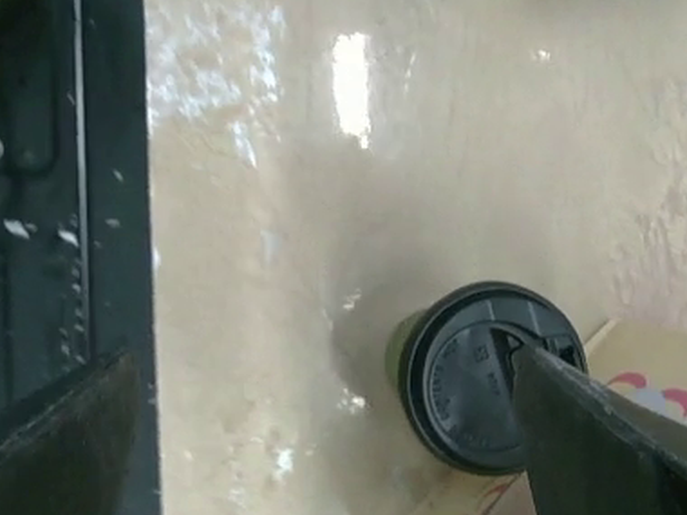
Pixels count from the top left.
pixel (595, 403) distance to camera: 10.7 cm
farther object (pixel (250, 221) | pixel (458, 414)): Pixel (250, 221)
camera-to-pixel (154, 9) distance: 42.6 cm
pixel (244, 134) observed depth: 43.0 cm
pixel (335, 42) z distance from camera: 44.1 cm
